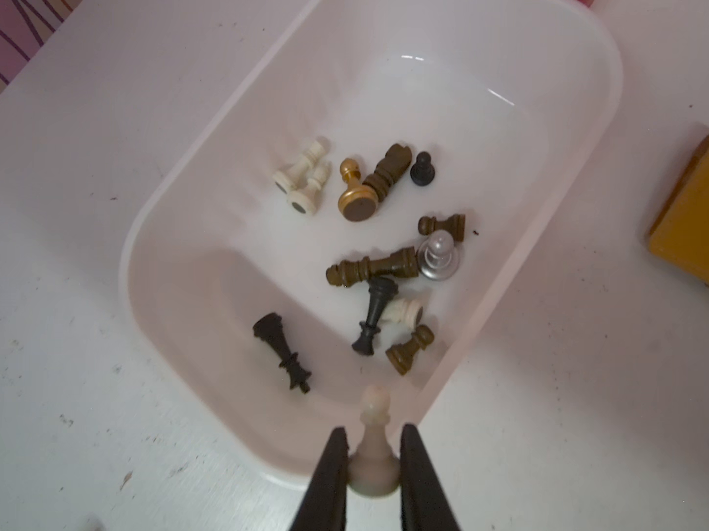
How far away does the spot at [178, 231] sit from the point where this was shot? about 19.4 cm
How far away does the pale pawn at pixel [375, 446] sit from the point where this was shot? about 8.7 cm
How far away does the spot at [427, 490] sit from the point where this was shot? about 7.0 cm
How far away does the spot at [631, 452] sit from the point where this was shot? about 16.0 cm
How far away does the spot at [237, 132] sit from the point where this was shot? about 20.1 cm
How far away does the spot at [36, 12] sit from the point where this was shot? about 36.0 cm
